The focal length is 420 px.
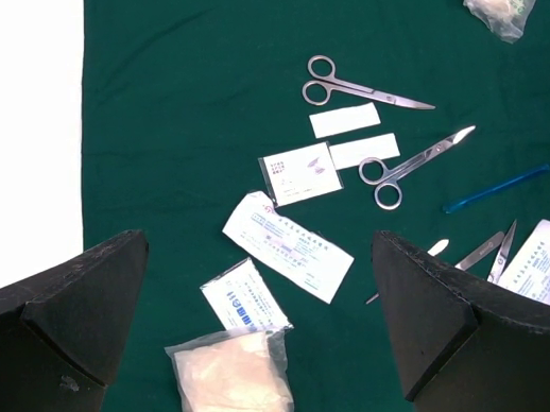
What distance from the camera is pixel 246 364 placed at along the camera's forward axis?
32.6cm

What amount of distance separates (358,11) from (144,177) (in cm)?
28.4

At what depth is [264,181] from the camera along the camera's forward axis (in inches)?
15.07

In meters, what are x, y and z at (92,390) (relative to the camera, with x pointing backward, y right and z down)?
(-0.109, -0.047, 0.048)

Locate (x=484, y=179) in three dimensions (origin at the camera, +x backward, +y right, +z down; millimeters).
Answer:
(-415, 211, -26)

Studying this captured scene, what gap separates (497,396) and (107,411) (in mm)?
332

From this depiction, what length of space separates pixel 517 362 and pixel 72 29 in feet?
1.469

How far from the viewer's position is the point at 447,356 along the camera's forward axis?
0.087m

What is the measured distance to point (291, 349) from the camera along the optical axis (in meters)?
0.354

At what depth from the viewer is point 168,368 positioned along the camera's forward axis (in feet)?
1.109

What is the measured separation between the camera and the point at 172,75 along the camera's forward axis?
0.393 meters

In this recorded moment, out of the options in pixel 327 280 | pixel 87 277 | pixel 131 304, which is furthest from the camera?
pixel 327 280

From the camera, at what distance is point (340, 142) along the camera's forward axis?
402 millimetres

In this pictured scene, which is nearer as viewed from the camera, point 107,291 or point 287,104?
point 107,291

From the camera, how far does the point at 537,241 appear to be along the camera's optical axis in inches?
16.00

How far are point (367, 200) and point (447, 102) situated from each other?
142 millimetres

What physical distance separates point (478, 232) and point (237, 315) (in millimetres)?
244

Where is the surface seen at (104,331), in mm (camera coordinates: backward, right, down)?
(-114, -47, 34)

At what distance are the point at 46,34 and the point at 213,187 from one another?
0.723ft

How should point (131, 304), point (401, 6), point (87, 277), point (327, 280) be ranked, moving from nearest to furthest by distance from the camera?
point (87, 277) < point (131, 304) < point (327, 280) < point (401, 6)

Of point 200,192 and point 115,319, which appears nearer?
point 115,319

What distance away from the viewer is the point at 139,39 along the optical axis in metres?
0.397

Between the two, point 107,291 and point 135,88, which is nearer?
point 107,291
